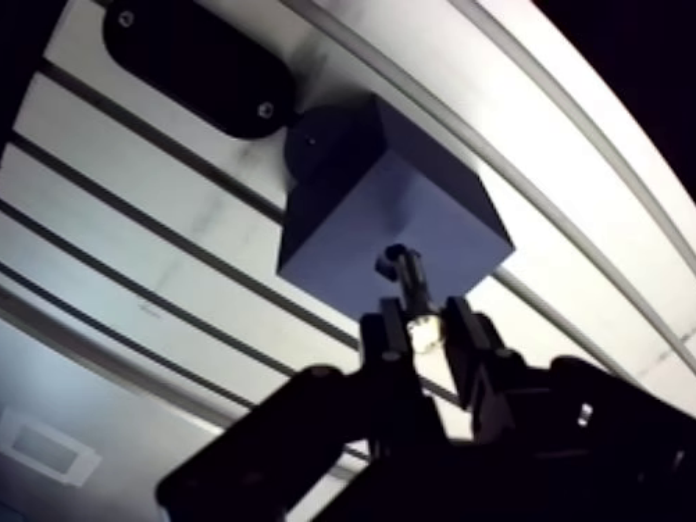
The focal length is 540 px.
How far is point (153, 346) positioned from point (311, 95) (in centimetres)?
20.7

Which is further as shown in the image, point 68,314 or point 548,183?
point 68,314

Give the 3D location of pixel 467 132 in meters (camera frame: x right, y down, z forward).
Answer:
(0.063, -0.068, 0.271)

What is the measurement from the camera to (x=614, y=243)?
30.7 centimetres

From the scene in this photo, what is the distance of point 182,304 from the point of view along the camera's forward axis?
32.8 cm

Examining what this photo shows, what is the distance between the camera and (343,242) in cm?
21.9

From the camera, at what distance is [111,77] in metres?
0.240

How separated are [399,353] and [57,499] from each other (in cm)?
52.2

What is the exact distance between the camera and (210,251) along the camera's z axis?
12.00 inches

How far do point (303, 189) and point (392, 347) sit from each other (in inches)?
5.43

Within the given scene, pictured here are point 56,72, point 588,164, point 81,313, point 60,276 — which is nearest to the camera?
point 56,72

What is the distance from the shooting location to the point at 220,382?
372mm

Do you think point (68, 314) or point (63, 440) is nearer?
point (68, 314)

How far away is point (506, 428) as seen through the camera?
108mm

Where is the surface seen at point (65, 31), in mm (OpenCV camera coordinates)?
(-141, -117, 224)

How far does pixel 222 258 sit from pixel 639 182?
258 mm

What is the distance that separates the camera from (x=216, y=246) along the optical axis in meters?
0.302

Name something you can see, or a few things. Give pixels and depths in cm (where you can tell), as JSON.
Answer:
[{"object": "bolt", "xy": [400, 278]}, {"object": "blue block", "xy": [389, 208], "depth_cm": 21.0}, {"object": "black bracket", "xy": [195, 64], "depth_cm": 22.9}]
